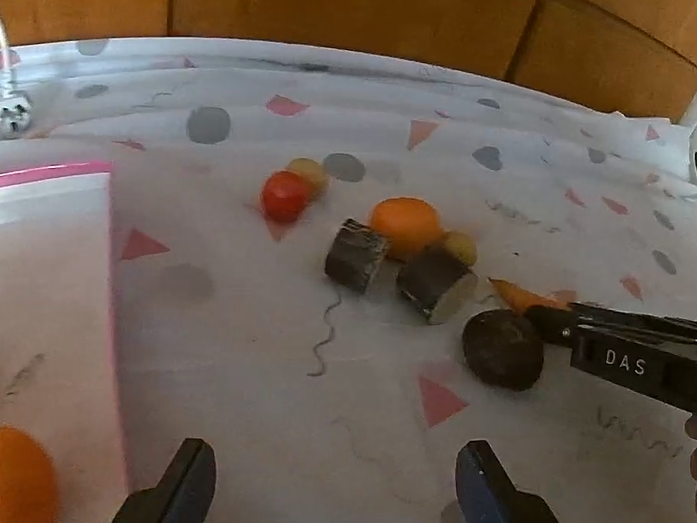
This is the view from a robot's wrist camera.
Side to side, the width of the tomato located at column 284, row 195 is about 3 cm.
